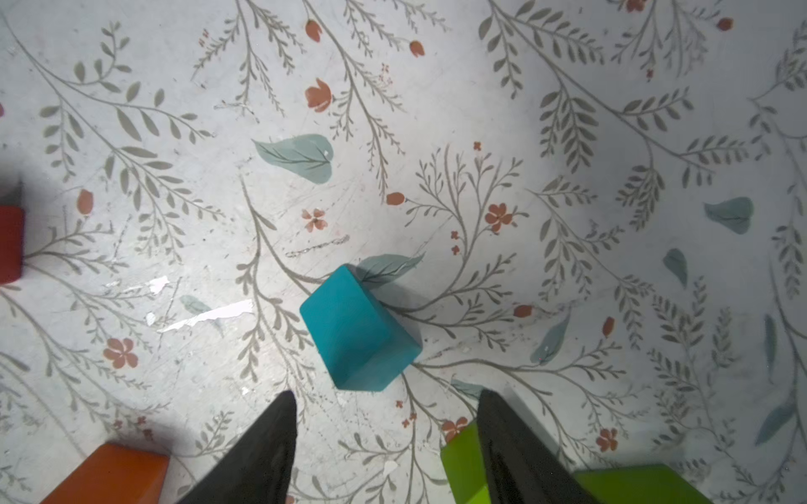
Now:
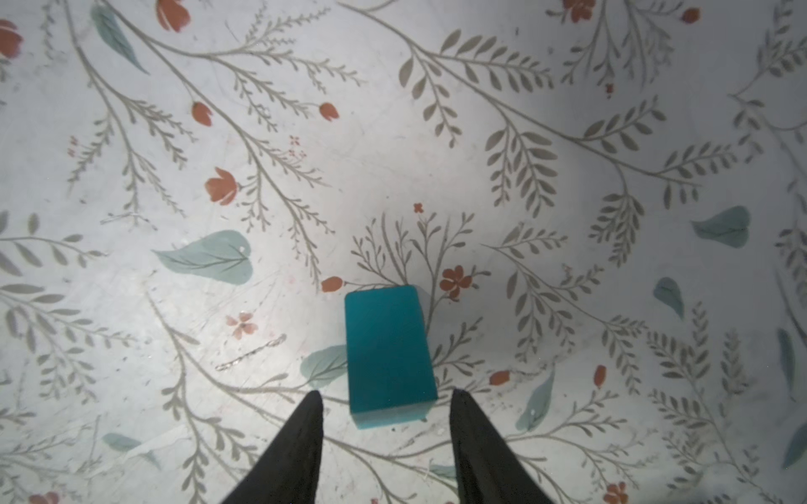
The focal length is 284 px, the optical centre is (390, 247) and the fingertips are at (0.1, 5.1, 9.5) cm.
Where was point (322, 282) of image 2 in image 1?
[387, 195]
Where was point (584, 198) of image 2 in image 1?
[615, 164]
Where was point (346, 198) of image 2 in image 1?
[419, 126]
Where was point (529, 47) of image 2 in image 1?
[588, 25]
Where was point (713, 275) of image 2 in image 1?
[716, 255]
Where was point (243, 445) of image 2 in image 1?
[296, 329]
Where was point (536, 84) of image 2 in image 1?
[590, 58]
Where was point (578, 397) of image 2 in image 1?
[586, 343]
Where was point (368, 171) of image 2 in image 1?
[441, 106]
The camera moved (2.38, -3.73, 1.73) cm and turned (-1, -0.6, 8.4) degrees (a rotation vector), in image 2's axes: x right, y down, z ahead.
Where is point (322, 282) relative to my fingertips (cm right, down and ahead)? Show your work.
Same point in image 1: (387, 195)
Lens distortion: small
Without the rotation = (387, 195) rotated by (1, 0.6, -8.4) degrees = (382, 191)
Shift in y = 191 - 282 = -91 px
Pixels from centre = 191 - 247 = -56 px
Depth = (focal length · move down - pixels from centre · move ahead) / shift = (284 · (-3.73) - (-56) · 1.73) / (-91) = (-1059.32 - (-96.88)) / (-91) = -962.44 / (-91) = 10.6 cm
Right of the camera = (x - centre x) · depth / focal length = (322 - 390) · 10.6 / 284 = -2.5 cm
Down from the camera = (y - centre y) · depth / focal length = (282 - 247) · 10.6 / 284 = 1.3 cm
From the fingertips = (right, down, depth) - fingertips = (-2.5, 1.3, 10.6) - (0.1, 5.1, 9.5) = (-2.6, -3.8, 1.1) cm
Between the fingers? no
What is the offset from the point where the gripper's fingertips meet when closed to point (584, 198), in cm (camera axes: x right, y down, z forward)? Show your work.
Same point in image 1: (615, 164)
Lens distortion: small
Without the rotation = (615, 164) rotated by (1, 0.6, -8.4) degrees = (606, 125)
Shift in y = 125 - 198 = -73 px
Pixels from centre = 125 - 247 = -122 px
Depth = (focal length · move down - pixels from centre · move ahead) / shift = (284 · (-3.73) - (-122) · 1.73) / (-73) = (-1059.32 - (-211.06)) / (-73) = -848.26 / (-73) = 11.6 cm
Right of the camera = (x - centre x) · depth / focal length = (584 - 390) · 11.6 / 284 = 7.9 cm
Down from the camera = (y - centre y) · depth / focal length = (198 - 247) · 11.6 / 284 = -2.0 cm
From the fingertips = (right, down, depth) - fingertips = (7.9, -2.0, 11.6) - (0.1, 5.1, 9.5) = (7.8, -7.1, 2.1) cm
Between the fingers? no
